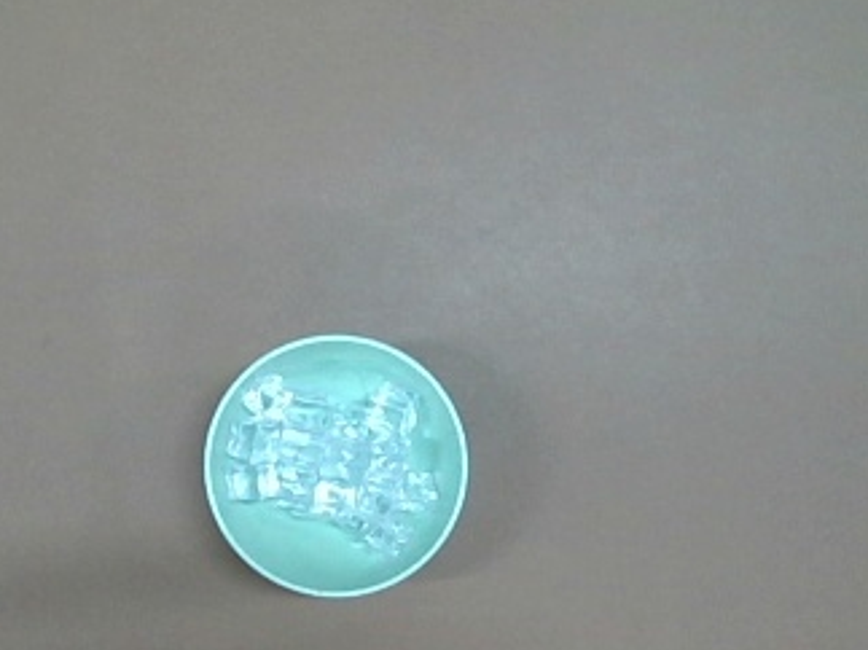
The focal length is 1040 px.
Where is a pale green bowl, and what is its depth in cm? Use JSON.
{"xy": [310, 557], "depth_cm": 56.0}
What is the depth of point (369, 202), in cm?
57.3
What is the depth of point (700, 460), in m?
0.586
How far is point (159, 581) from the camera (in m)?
0.589
